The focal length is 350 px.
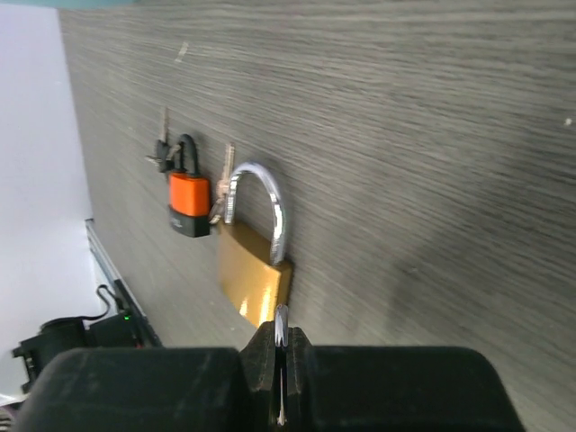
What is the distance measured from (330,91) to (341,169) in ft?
0.12

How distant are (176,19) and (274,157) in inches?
5.14

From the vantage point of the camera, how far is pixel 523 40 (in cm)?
9.5

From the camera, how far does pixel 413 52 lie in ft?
0.39

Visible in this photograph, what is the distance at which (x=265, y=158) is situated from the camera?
217 mm

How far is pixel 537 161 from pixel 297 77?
109 mm

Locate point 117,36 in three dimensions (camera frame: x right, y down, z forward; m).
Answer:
(-0.178, -0.185, 0.360)

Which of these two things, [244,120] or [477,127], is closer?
[477,127]

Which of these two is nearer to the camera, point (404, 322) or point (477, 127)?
point (477, 127)

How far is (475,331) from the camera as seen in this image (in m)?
0.14

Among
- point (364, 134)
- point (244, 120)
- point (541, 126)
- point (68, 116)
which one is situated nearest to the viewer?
point (541, 126)

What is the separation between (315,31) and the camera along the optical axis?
0.15 metres

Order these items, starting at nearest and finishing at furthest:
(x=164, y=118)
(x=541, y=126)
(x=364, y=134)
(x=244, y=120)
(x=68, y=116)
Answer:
(x=541, y=126) → (x=364, y=134) → (x=244, y=120) → (x=164, y=118) → (x=68, y=116)

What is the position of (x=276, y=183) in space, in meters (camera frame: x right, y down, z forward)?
(-0.008, -0.020, 0.212)

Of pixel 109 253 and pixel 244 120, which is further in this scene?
pixel 109 253

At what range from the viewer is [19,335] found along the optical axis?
668mm

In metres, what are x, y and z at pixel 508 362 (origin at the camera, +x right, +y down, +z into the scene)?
(0.084, 0.056, 0.133)

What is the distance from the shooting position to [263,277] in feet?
0.72

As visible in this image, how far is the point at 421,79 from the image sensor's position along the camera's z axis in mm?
121

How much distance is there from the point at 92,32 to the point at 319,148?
1.353ft

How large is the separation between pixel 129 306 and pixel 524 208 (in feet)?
1.87

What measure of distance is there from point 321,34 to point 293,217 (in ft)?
0.34

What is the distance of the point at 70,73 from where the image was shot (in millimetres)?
599
